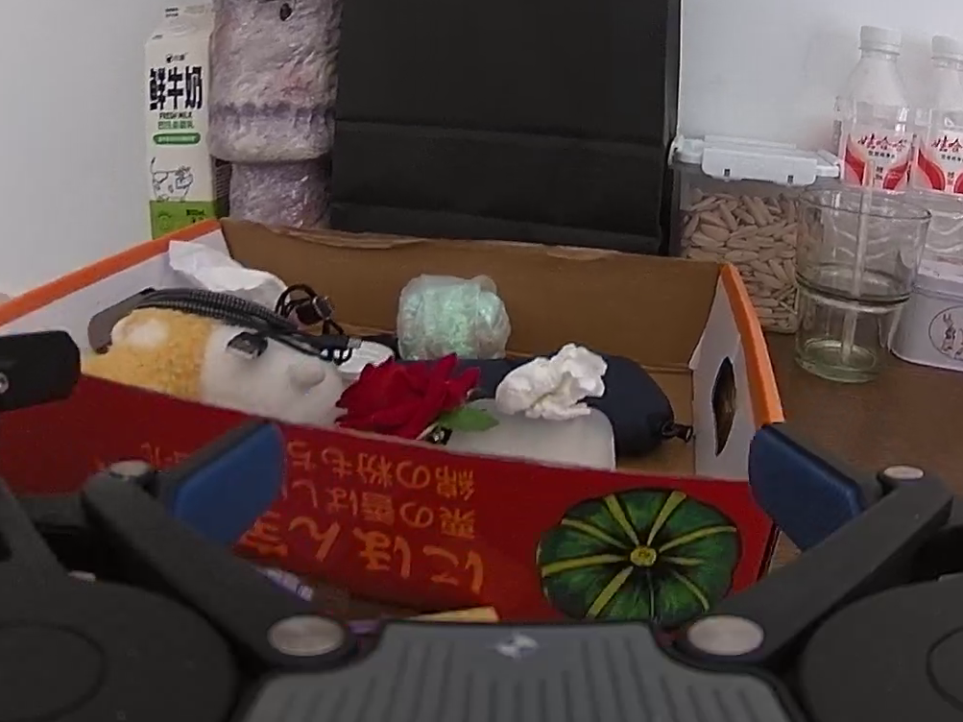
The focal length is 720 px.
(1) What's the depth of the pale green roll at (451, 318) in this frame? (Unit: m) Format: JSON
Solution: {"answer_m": 0.366}
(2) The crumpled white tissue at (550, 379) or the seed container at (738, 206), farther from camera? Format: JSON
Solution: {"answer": "seed container"}
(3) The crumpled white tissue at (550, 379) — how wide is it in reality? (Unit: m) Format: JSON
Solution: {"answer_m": 0.024}
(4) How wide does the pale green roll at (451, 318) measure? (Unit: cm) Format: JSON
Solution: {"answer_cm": 4.2}
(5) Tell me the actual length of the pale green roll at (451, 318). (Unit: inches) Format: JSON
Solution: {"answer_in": 2.4}
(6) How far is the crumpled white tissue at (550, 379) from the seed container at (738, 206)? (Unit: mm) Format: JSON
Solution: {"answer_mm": 264}
